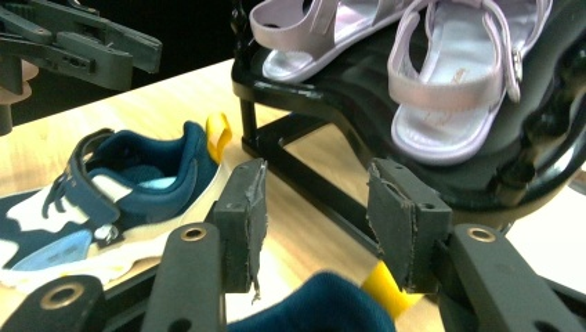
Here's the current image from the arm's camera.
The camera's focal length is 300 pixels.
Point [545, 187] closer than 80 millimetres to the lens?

no

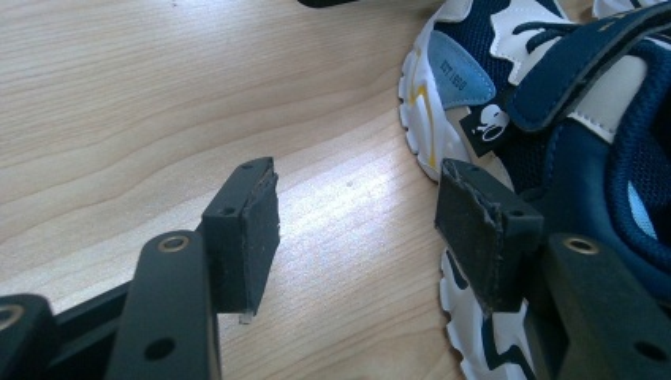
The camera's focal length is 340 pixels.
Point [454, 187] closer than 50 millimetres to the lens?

no

